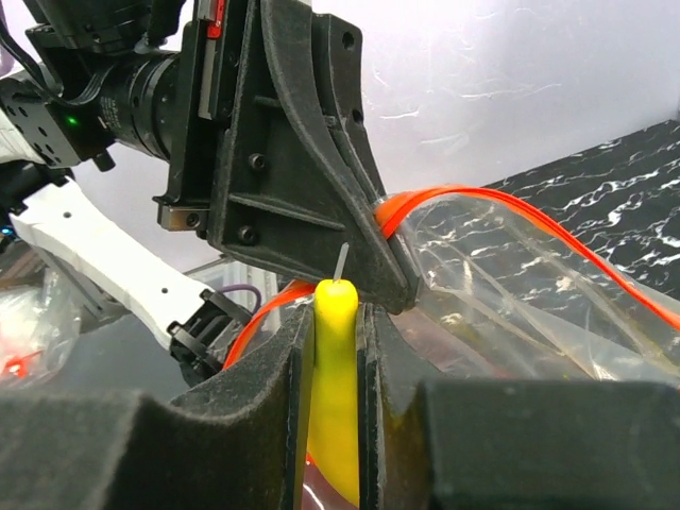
farthest of pixel [673, 60] and pixel [315, 74]:
Pixel [673, 60].
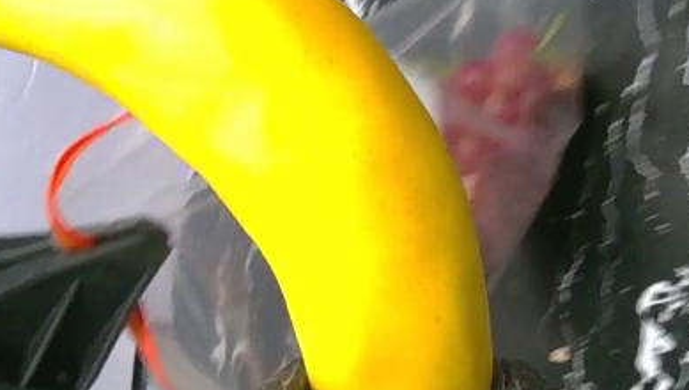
farthest of pixel [521, 140] and pixel [282, 243]:
Pixel [521, 140].
